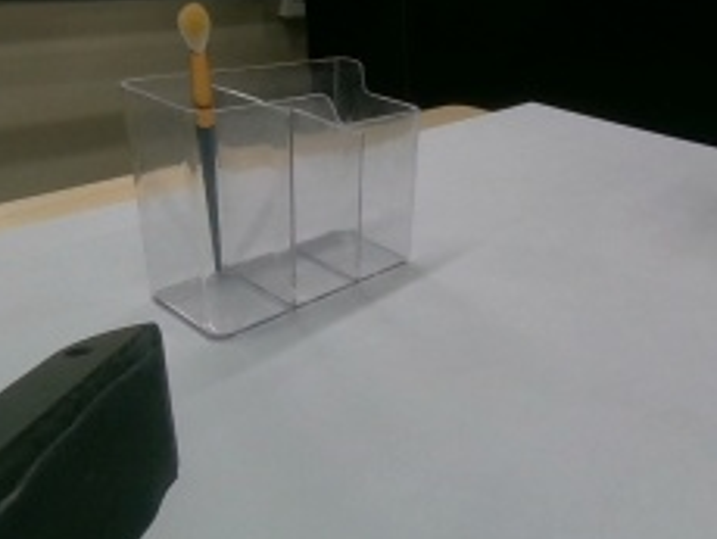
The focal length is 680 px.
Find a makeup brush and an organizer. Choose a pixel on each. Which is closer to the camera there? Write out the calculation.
Makeup brush: at (191, 20), depth ~ 21.7 cm
Organizer: at (307, 185), depth ~ 29.8 cm
Comparison: 21.7 < 29.8
Closer to the camera: makeup brush
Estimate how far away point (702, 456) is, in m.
0.255
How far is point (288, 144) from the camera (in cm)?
28.0
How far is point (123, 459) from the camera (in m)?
0.077
